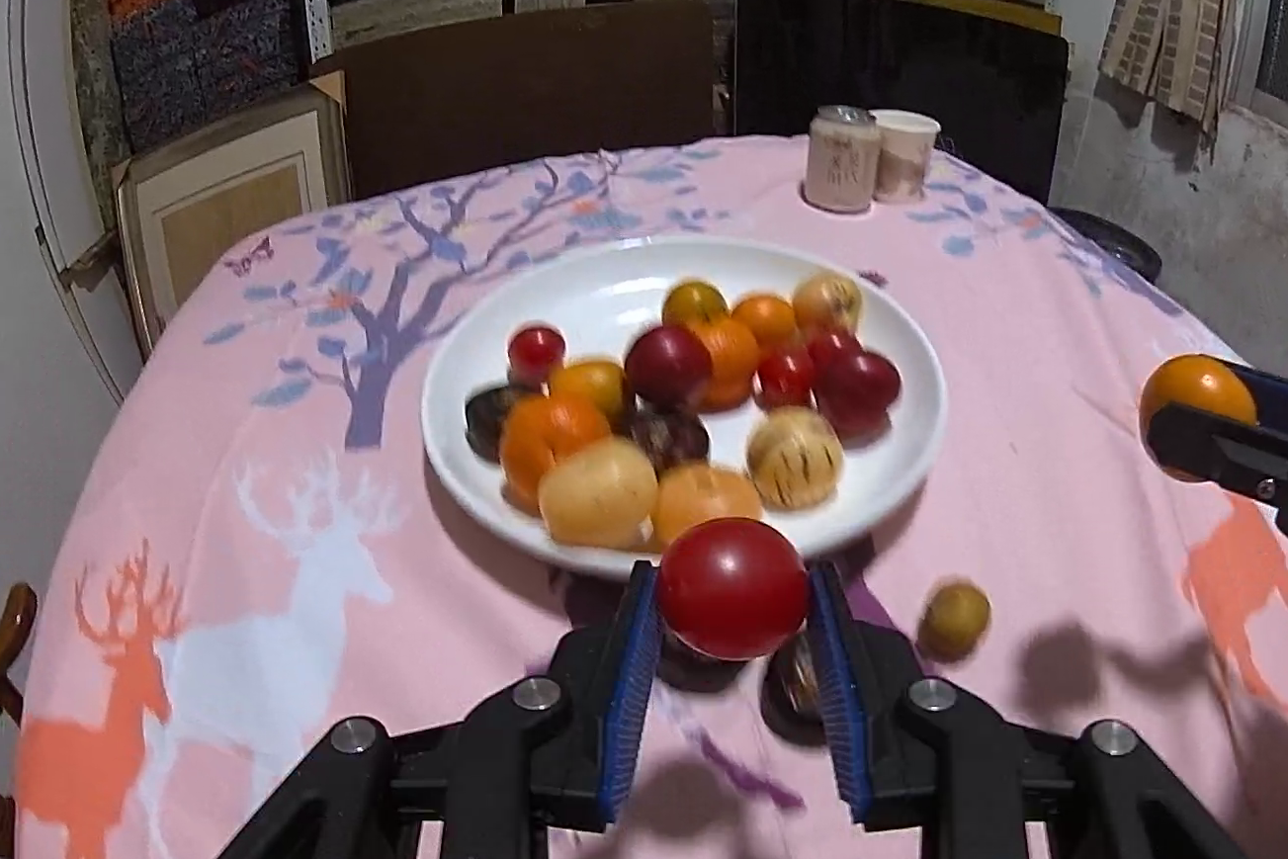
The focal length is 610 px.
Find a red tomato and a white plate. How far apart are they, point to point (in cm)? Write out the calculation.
Red tomato: at (731, 580), depth ≈ 10.9 cm
White plate: at (600, 299), depth ≈ 36.6 cm
Gap across the image ≈ 13.6 cm
Depth gap = 36.6 - 10.9 = 25.7 cm
Straight-line distance = √(gap across the image² + depth gap²) = √(13.6² + 25.7²) = 29.1 cm
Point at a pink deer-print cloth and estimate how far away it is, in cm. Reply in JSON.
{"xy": [265, 571], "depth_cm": 20.8}
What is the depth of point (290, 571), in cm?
21.3
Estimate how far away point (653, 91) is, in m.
1.19
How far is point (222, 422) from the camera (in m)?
0.28
